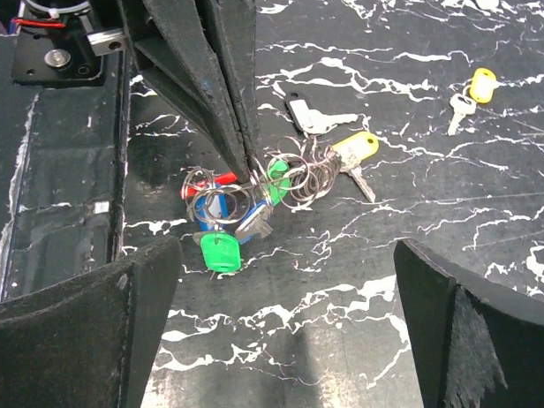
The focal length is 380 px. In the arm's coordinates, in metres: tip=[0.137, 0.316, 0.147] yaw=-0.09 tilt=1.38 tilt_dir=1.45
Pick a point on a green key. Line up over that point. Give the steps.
Green key: pixel (275, 195)
Going straight down, the gripper lands at: (267, 316)
Error right in the picture ≈ -0.002 m
Error up in the picture ≈ 0.046 m
Picture right, in the arm's axes = (cos(yaw), sin(yaw)) = (cos(-0.09), sin(-0.09)) = (0.996, -0.090)
Picture up, in the arm's axes = (-sin(yaw), cos(yaw)) = (0.090, 0.996)
Move = error right × picture right + error up × picture up = -0.002 × (0.996, -0.090) + 0.046 × (0.090, 0.996) = (0.002, 0.046) m
Goal = tip + move = (0.137, 0.316) + (0.002, 0.046) = (0.139, 0.362) m
Distance to move = √(0.002² + 0.046²) = 0.046 m
Lined up to begin with (within 0.02 m)? 0.046 ≥ 0.02, so no
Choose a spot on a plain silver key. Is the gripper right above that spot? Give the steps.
Plain silver key: pixel (463, 103)
Going straight down, the gripper lands at: (267, 316)
Error right in the picture ≈ 0.182 m
Error up in the picture ≈ 0.201 m
Picture right, in the arm's axes = (cos(yaw), sin(yaw)) = (cos(-0.09), sin(-0.09)) = (0.996, -0.090)
Picture up, in the arm's axes = (-sin(yaw), cos(yaw)) = (0.090, 0.996)
Move = error right × picture right + error up × picture up = 0.182 × (0.996, -0.090) + 0.201 × (0.090, 0.996) = (0.199, 0.184) m
Goal = tip + move = (0.137, 0.316) + (0.199, 0.184) = (0.336, 0.500) m
Distance to move = √(0.199² + 0.184²) = 0.271 m
Lined up (within 0.02 m)? 0.271 ≥ 0.02, so no
